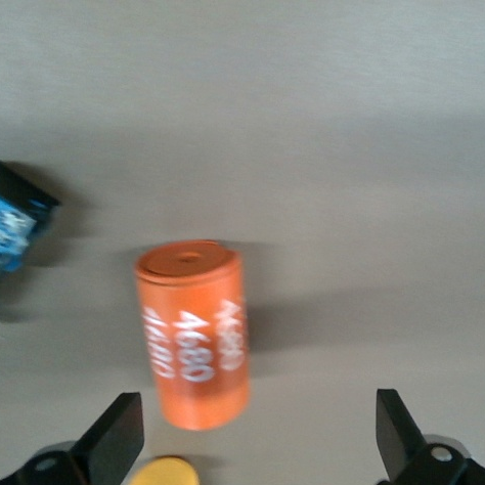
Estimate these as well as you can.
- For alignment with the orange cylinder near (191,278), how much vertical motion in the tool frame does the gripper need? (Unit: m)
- 0.050 meters up
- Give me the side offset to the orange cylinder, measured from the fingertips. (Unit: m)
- 0.029 meters left
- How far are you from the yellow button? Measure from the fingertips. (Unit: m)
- 0.113 meters
